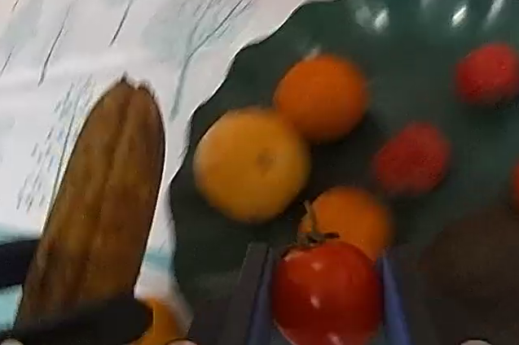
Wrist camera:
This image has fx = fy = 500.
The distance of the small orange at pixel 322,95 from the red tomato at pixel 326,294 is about 0.146 m.
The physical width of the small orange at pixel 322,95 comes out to 0.043 m.
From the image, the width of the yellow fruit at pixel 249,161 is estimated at 0.053 m.
